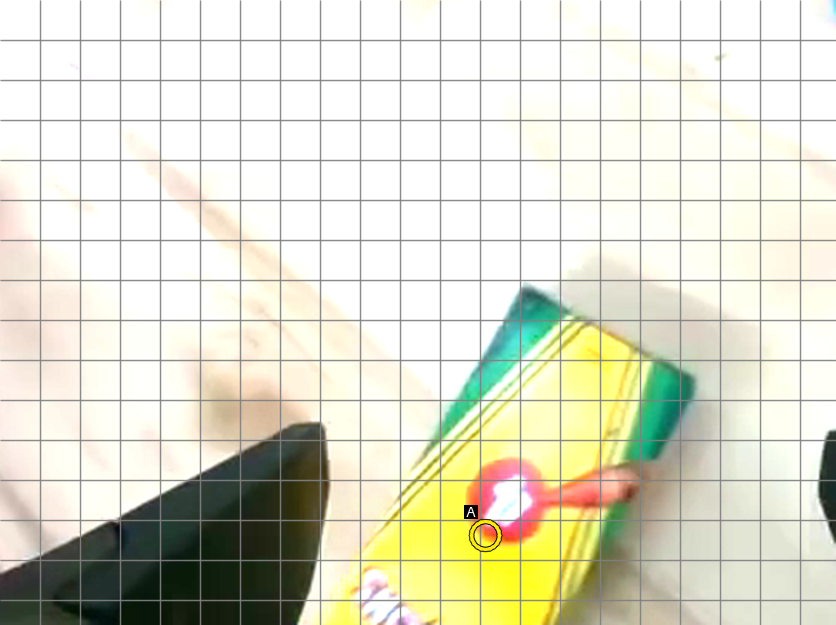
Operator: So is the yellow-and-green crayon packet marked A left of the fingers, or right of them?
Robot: left
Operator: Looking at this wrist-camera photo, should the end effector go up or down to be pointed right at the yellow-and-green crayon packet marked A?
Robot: down
